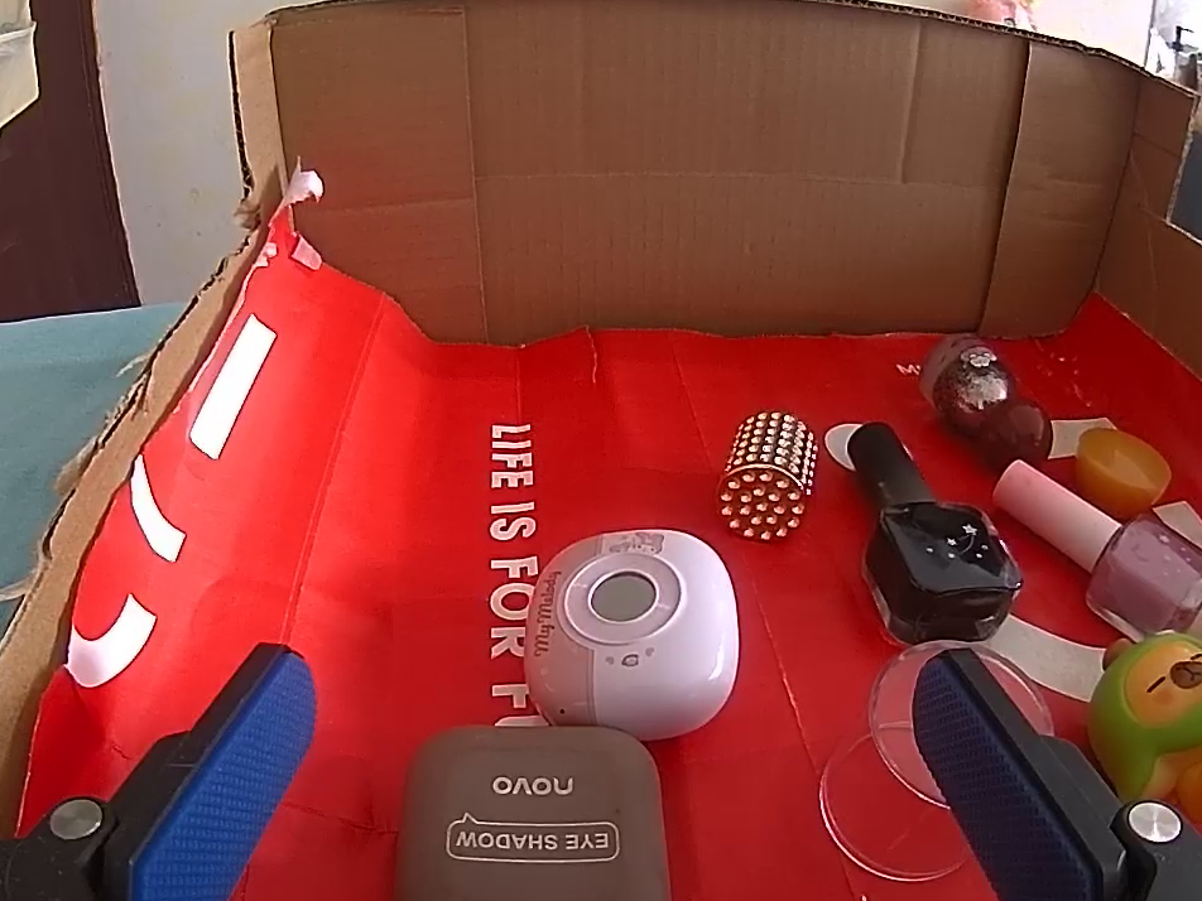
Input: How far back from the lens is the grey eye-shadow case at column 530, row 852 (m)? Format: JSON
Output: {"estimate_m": 0.120}
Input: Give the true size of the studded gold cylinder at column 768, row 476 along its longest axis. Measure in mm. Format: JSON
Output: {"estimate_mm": 38}
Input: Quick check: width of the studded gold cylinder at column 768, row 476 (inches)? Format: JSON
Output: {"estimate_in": 1.0}
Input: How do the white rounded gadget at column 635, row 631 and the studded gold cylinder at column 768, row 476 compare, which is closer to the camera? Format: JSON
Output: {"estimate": "white rounded gadget"}
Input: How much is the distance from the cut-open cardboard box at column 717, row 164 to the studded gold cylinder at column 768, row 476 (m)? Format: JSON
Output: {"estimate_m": 0.128}
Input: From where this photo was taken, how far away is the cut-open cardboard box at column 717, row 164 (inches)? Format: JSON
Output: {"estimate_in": 10.6}
